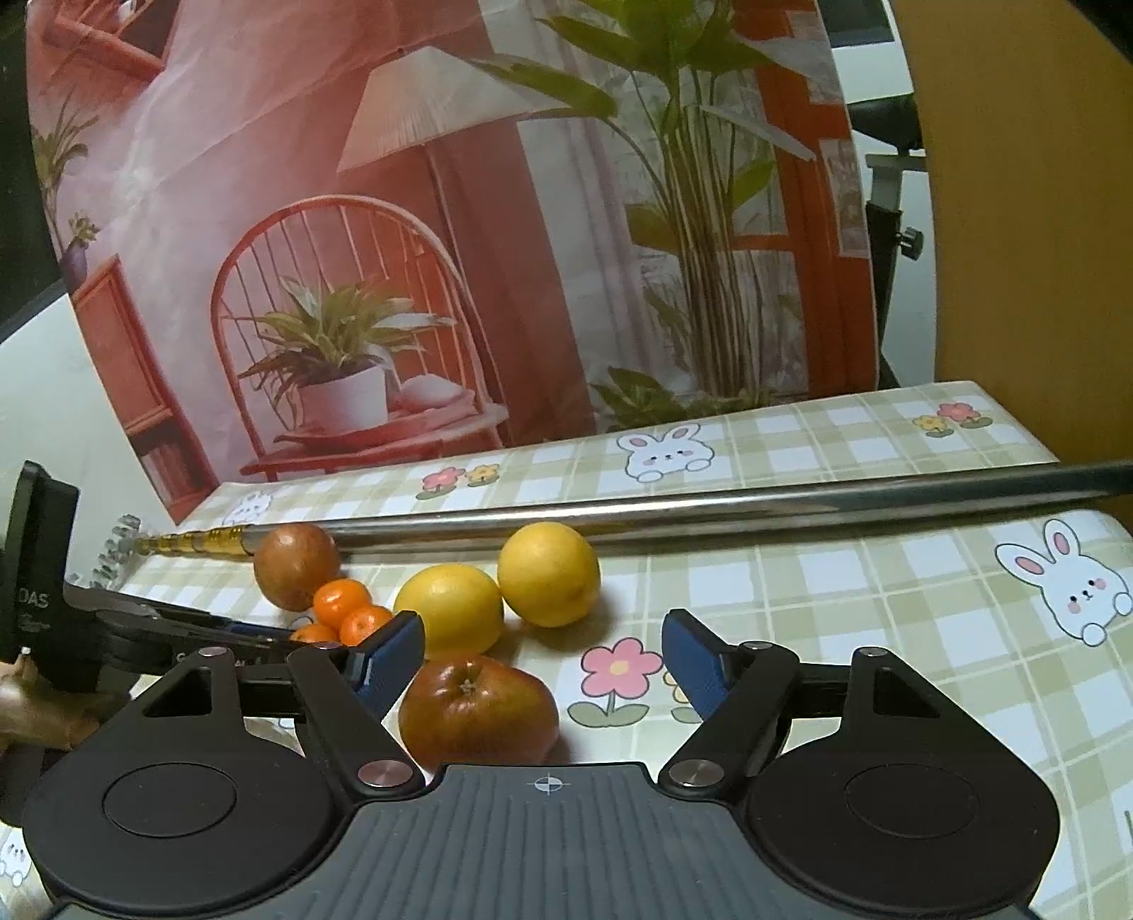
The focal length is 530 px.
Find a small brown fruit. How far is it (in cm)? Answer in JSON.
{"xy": [297, 560], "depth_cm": 33.3}
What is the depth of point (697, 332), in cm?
60.0
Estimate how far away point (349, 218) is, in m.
0.563
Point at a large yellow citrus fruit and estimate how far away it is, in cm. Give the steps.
Pixel: (549, 576)
Edges: (548, 521), (548, 626)
Apparent size = 626 - 521 = 105 px
Actual size ≈ 5.5 cm
Depth = focal length · actual size / apparent size = 530 · 5.5 / 105 = 27.8 cm
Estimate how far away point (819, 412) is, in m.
0.412
